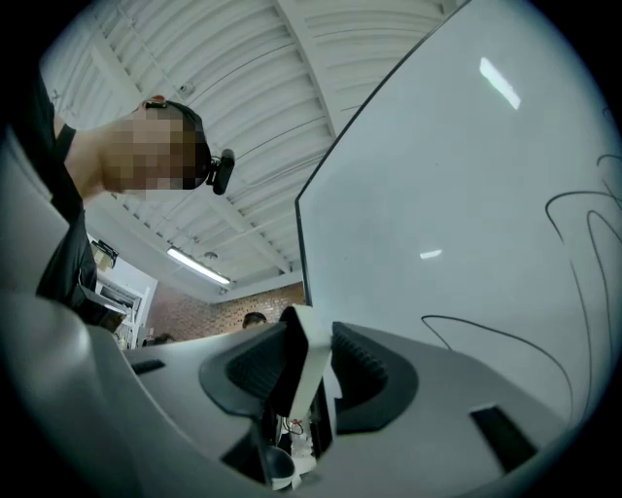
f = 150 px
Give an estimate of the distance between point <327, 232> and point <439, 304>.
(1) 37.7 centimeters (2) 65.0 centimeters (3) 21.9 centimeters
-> 3
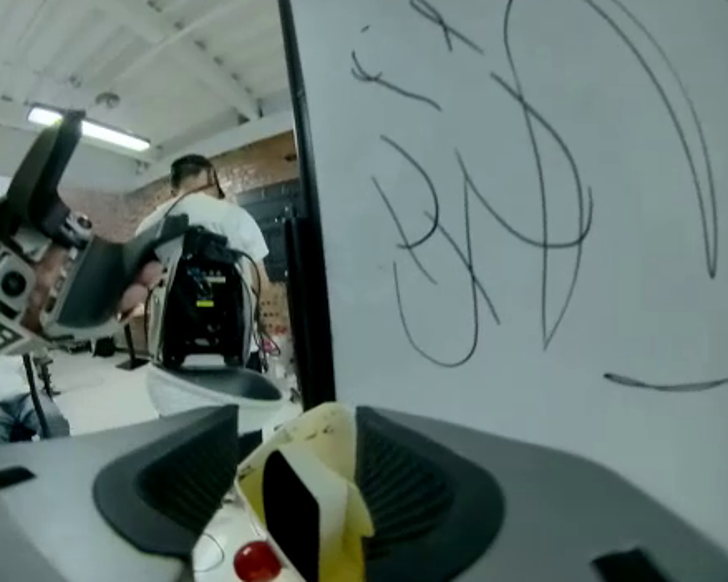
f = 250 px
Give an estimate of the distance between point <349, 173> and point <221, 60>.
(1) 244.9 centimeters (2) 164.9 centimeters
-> 1
